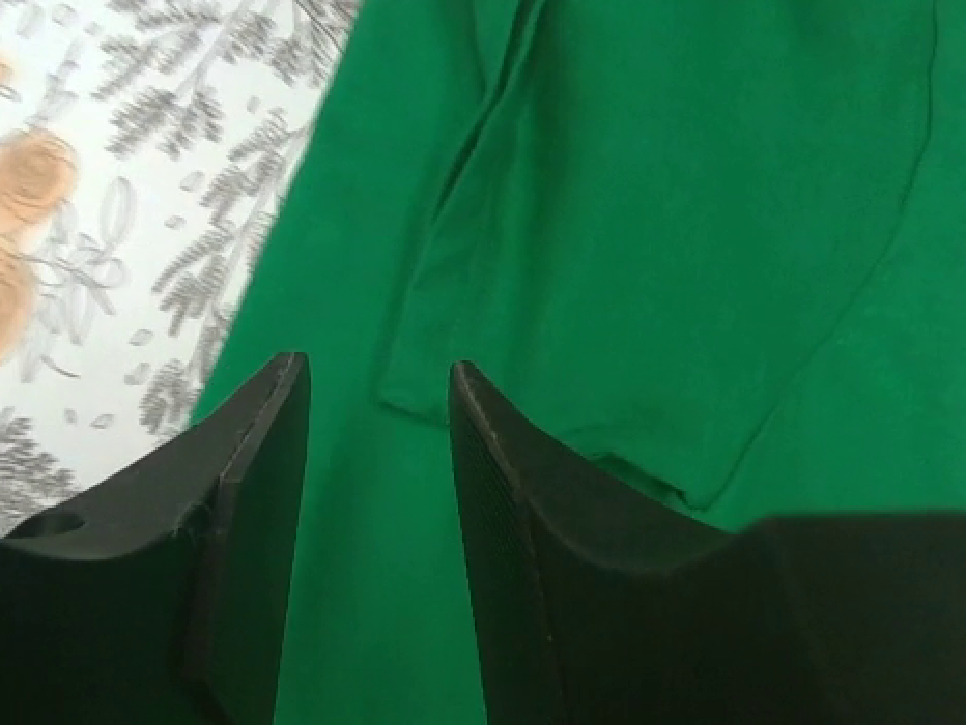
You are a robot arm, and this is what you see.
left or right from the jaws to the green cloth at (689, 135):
right
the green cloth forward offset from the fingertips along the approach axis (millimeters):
86
